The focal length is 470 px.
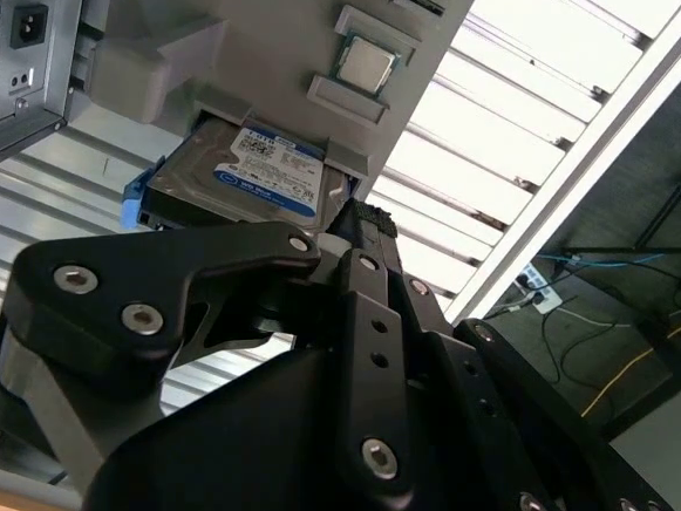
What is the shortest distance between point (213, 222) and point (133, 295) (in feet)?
0.501

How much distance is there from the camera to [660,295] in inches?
54.47

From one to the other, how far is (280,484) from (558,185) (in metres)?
0.369

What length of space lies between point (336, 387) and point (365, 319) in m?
0.020

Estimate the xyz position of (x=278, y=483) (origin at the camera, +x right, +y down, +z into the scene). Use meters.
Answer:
(-0.008, 0.030, 0.061)

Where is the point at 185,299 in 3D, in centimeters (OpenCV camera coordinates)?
(-2.7, 0.8, 7.9)

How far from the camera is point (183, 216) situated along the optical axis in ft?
0.722

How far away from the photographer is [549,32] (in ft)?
1.030

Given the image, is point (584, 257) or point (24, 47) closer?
point (24, 47)

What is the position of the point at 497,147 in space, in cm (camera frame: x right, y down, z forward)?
(12.0, -8.3, 35.7)

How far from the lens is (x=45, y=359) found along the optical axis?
68 millimetres

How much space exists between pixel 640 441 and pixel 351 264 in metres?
1.967

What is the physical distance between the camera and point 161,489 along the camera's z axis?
53 mm

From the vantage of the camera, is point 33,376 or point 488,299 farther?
point 488,299

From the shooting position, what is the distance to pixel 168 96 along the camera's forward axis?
337 millimetres

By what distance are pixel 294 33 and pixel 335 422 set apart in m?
0.300

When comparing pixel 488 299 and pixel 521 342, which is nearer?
pixel 488 299

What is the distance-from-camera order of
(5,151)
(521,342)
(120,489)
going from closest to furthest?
(120,489)
(5,151)
(521,342)

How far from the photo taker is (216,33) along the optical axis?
30.1 centimetres

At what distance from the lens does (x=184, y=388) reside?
1.669ft

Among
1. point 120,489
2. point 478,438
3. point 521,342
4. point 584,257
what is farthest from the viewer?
point 521,342

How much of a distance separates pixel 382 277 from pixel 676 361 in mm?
1543

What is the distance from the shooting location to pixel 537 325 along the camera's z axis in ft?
4.916
